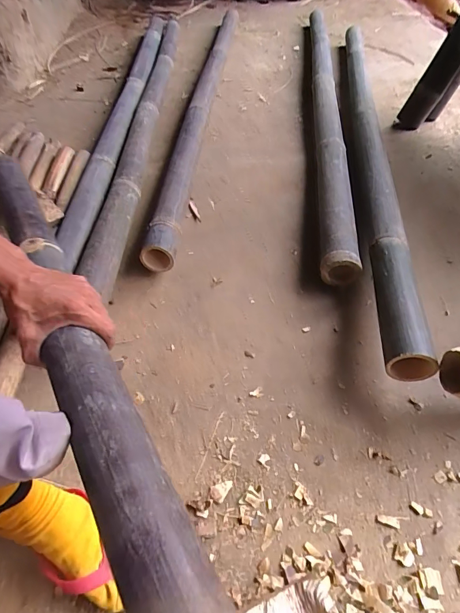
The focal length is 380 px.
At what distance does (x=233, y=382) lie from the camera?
0.601 m

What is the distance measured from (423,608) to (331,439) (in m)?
0.201

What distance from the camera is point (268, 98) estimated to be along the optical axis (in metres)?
1.139

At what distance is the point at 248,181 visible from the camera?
90.9cm

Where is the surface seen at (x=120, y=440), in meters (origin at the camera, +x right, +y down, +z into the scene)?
(-0.087, 0.107, 0.302)

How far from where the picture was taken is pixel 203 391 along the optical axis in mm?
594

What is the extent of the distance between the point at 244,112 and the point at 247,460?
3.238 feet

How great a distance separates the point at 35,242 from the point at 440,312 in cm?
65.0

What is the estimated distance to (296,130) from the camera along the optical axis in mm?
1029

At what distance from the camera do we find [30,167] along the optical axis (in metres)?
0.931

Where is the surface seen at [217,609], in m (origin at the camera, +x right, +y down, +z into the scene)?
(-0.008, 0.181, 0.226)

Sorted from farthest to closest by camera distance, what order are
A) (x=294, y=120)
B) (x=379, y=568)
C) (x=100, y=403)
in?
(x=294, y=120) > (x=379, y=568) > (x=100, y=403)

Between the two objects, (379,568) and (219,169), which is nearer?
(379,568)

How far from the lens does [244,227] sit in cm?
84.0

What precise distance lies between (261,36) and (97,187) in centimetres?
95.7

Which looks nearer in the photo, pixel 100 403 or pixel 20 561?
pixel 100 403

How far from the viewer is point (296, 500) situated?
0.495m

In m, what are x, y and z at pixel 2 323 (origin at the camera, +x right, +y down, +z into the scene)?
(-0.394, 0.029, 0.656)

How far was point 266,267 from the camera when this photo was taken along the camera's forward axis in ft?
2.449

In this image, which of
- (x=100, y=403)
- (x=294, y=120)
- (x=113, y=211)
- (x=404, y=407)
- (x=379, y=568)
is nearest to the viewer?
(x=100, y=403)

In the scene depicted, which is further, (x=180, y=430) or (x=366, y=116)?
(x=366, y=116)

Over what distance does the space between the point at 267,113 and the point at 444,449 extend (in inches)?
38.84

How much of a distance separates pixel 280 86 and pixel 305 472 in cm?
108.8
